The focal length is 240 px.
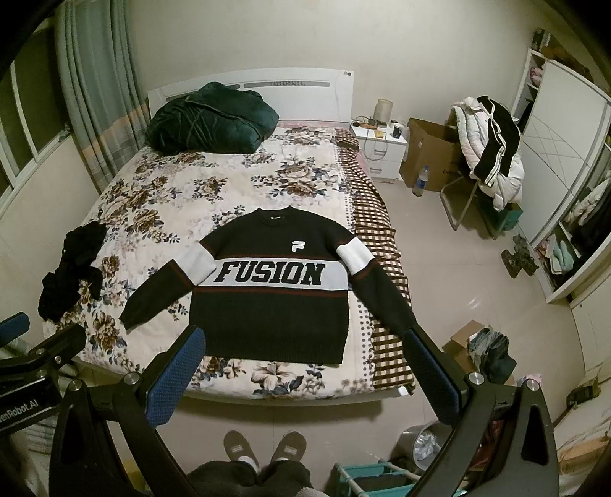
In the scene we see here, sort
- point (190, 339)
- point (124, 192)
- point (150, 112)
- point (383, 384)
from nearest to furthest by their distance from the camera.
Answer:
point (190, 339) < point (383, 384) < point (124, 192) < point (150, 112)

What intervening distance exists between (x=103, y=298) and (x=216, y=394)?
24.28 inches

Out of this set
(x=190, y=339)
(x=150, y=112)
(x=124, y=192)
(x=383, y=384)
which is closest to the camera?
(x=190, y=339)

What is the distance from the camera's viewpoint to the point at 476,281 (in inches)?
53.93

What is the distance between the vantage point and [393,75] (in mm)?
1382

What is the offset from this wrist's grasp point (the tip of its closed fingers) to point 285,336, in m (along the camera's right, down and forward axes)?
(-0.054, 0.199, 0.551)

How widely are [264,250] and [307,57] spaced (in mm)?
1566

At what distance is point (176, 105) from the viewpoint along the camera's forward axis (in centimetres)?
122.9

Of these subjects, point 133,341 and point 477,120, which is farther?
point 477,120

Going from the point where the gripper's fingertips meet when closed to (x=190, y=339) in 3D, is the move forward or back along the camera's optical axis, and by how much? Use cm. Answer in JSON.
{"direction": "back", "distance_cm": 3.3}

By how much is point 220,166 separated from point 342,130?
94.3 cm

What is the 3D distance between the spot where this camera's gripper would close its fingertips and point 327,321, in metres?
0.597

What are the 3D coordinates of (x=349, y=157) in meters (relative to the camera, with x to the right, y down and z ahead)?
(0.278, -0.607, 1.307)

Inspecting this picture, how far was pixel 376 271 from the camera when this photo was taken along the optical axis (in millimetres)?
782

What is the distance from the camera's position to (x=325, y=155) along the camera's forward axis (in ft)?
4.290

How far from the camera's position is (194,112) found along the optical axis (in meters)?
1.192

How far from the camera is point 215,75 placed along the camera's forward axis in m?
1.356

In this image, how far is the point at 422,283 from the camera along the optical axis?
4.504 feet

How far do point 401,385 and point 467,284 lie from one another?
3.725 ft

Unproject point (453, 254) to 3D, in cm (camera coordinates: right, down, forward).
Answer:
(112.9, -2.9, 151.3)

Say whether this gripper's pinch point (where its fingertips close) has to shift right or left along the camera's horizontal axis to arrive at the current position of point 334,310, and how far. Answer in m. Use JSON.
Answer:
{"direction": "right", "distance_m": 0.097}

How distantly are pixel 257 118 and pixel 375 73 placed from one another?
3.453 ft

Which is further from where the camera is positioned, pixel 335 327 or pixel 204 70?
pixel 204 70

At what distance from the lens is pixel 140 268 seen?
795 mm

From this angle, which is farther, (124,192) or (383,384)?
(124,192)

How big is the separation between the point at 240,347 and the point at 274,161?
1007 millimetres

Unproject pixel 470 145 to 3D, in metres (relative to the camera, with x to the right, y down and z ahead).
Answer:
(1.227, -0.822, 1.250)
